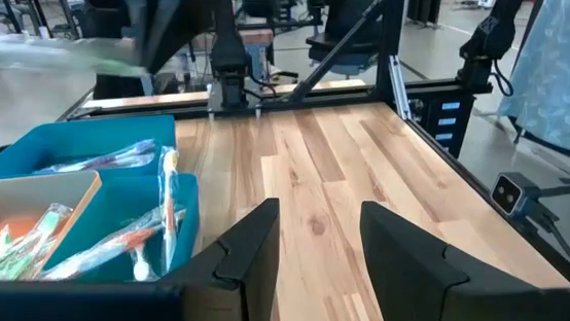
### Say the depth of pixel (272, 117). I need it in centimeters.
77 centimeters

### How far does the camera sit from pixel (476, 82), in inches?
32 inches

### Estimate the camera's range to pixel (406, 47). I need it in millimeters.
4106 millimeters

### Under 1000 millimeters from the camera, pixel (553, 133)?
No

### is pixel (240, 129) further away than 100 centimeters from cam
No

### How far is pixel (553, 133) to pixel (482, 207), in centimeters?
216 centimeters

